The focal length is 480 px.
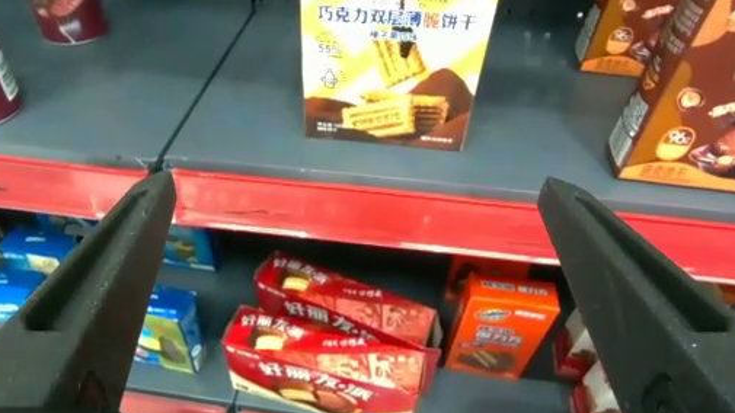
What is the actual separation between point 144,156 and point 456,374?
0.518 metres

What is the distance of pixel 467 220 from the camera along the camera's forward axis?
33.2 cm

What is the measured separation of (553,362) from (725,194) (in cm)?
42.5

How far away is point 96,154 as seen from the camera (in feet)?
1.100

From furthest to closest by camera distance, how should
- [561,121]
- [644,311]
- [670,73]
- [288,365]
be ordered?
[288,365]
[561,121]
[670,73]
[644,311]

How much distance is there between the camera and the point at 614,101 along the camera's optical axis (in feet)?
1.347

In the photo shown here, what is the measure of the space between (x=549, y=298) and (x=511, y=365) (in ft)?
0.408

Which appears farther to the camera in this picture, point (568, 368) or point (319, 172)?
point (568, 368)

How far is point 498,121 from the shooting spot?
38.3cm

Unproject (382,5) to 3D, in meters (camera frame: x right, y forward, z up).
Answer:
(0.008, 0.283, 0.120)

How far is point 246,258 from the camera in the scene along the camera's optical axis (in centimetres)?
78.2

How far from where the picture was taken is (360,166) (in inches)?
13.29

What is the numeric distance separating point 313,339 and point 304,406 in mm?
107

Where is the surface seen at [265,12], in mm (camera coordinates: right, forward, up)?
(-114, 518, 217)

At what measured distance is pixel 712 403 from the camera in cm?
7.1

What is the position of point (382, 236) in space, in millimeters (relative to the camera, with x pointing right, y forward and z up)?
(10, 343, -21)

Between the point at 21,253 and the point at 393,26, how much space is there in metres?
0.629

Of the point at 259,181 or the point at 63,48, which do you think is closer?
the point at 259,181

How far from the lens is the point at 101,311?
75 millimetres

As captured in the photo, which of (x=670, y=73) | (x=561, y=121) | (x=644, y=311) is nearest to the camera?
(x=644, y=311)

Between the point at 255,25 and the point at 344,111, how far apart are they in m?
0.227

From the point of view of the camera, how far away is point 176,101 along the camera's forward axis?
391 mm
